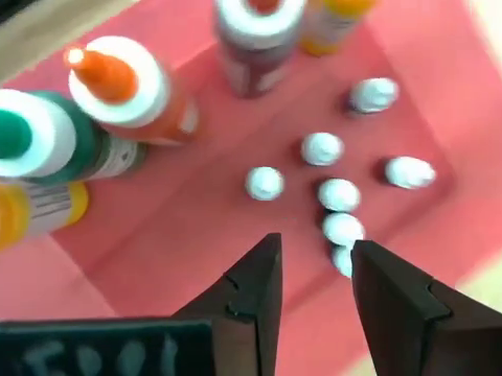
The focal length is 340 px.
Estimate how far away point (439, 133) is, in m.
0.228
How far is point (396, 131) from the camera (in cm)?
22.4
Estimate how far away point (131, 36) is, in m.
0.195
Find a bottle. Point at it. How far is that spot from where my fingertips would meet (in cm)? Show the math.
Where the fingertips would meet: pixel (321, 250), depth ≈ 11.0 cm
Bottle: pixel (131, 95), depth ≈ 10.8 cm
Ahead = object depth - fingertip depth = 10.8 - 11.0 = -0.2 cm
Right of the fingertips ≈ -6.1 cm
Down from the fingertips ≈ -5.0 cm
Straight-line distance = √(ahead² + right² + down²) = √((-0.2)² + (-6.1)² + (-5.0)²) = 7.9 cm
